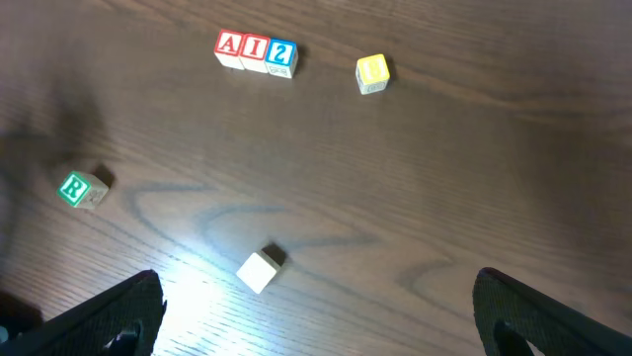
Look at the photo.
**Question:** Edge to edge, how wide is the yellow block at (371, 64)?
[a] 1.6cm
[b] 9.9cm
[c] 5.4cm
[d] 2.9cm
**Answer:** d

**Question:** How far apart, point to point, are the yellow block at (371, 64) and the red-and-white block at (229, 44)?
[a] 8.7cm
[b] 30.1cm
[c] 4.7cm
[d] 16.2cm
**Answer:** d

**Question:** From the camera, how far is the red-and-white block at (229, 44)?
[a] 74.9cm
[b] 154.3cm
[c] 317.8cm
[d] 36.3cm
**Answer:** d

